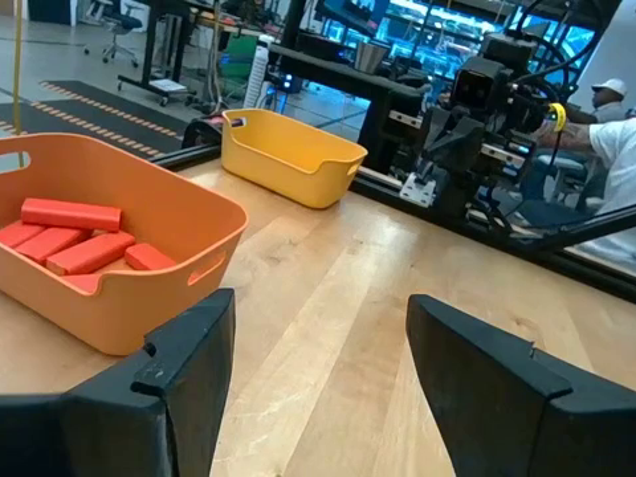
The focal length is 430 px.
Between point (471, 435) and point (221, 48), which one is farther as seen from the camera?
point (221, 48)

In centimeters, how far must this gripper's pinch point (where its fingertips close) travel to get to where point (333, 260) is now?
37.3

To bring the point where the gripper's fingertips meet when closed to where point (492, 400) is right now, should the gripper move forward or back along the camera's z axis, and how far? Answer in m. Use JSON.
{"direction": "back", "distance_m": 0.035}

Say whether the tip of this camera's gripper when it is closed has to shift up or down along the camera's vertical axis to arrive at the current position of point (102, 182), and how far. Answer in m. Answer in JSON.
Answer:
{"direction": "up", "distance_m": 0.072}

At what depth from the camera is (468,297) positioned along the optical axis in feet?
1.657

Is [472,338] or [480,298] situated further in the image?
[480,298]

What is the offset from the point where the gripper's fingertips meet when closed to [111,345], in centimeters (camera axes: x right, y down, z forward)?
(-13.4, 4.8, 15.5)

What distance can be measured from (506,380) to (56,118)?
11.425 ft

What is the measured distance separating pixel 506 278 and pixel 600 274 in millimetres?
186

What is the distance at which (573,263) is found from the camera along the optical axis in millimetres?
673

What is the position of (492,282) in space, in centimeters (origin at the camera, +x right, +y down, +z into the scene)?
(22.0, 5.7, 56.1)

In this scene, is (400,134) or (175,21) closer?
(400,134)

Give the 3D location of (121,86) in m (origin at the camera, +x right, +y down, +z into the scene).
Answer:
(-1.942, -1.496, 4.086)

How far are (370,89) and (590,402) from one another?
124.1 cm

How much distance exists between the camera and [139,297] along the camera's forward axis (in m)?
0.247

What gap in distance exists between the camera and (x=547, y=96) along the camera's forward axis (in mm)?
595

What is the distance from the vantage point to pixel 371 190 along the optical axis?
72.2 cm

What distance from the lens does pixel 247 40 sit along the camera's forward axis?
177.01 inches

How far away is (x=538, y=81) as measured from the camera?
57.8 centimetres

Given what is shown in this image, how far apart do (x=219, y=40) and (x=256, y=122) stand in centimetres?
406.2

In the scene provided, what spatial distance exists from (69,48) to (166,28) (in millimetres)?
1651

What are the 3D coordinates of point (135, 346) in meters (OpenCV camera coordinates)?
(-0.120, 0.071, 0.273)

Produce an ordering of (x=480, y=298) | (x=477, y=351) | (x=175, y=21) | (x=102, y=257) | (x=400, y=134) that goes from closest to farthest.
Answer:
(x=477, y=351) → (x=102, y=257) → (x=480, y=298) → (x=400, y=134) → (x=175, y=21)

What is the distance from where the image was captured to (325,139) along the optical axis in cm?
67.5

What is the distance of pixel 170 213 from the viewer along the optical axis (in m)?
0.367

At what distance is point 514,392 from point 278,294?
328 millimetres

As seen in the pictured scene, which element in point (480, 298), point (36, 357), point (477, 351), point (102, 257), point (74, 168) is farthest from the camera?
point (480, 298)
